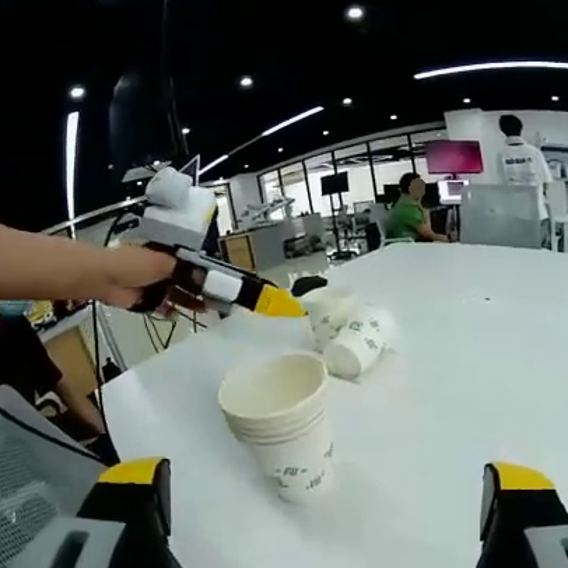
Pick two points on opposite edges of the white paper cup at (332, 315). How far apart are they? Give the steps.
Actual span: about 6.0 cm
Edges: (311, 322), (352, 310)
Span in pixels = sqrt((352 - 311)^2 + (322 - 310)^2) = 43 px
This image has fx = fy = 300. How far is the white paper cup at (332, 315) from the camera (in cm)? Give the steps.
Distance = focal length * actual span / span in pixels = 300 * 6.0 / 43 = 41.9 cm
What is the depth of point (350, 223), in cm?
492.1
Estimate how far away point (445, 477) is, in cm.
20.2
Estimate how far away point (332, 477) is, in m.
0.214
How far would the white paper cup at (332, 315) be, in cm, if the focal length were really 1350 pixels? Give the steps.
Distance = focal length * actual span / span in pixels = 1350 * 6.0 / 43 = 188.4 cm
